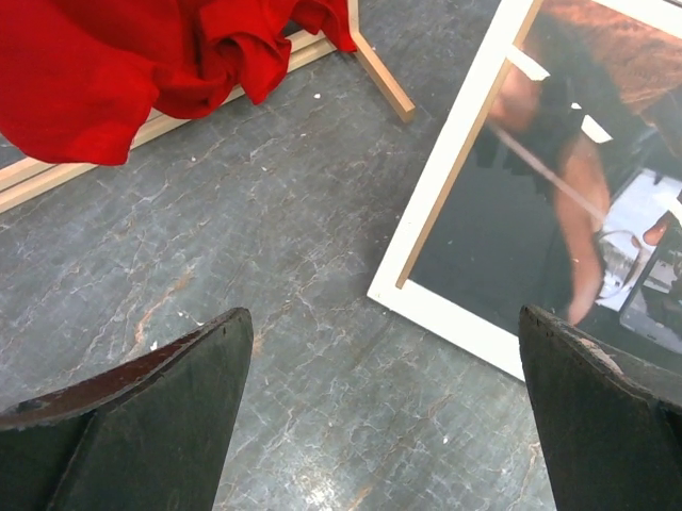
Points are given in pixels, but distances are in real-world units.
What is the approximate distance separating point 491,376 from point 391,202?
0.677 feet

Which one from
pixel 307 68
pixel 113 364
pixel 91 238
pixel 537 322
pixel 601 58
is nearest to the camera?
pixel 537 322

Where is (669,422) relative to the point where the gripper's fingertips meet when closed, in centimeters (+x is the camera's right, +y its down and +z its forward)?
(3.5, 0.6, -8.5)

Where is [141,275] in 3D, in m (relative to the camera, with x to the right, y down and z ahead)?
(-0.199, 0.020, 0.484)

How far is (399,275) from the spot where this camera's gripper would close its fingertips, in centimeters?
29.0

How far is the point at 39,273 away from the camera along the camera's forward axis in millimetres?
491

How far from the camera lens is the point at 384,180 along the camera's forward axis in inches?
19.93

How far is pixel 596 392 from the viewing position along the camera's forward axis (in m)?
0.087

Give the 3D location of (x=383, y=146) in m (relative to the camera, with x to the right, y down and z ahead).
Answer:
(0.048, -0.123, 0.520)

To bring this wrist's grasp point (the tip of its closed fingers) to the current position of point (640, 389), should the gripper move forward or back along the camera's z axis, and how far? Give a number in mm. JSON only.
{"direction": "back", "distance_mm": 73}

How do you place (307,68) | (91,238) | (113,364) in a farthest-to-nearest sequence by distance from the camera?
(307,68), (91,238), (113,364)

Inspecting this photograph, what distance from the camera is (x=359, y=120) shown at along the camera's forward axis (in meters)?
0.533

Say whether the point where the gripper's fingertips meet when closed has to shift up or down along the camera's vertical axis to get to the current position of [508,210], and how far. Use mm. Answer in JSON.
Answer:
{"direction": "up", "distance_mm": 58}

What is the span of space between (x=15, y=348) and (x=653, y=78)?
0.598 metres

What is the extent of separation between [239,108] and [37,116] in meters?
0.272

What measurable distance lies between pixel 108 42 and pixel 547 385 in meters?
0.337

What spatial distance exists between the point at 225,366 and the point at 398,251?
0.317 m

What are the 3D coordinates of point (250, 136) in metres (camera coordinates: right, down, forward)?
(-0.100, -0.134, 0.532)

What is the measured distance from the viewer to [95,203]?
1.685 ft

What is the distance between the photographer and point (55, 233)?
505 millimetres

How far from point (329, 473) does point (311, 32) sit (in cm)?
45.7

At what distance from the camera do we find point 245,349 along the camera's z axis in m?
0.145

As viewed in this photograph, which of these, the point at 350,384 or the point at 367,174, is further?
the point at 367,174

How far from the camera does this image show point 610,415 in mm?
82

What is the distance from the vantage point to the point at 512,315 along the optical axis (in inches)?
15.75

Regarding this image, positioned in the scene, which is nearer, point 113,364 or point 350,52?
point 113,364

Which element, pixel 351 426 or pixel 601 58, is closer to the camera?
pixel 601 58
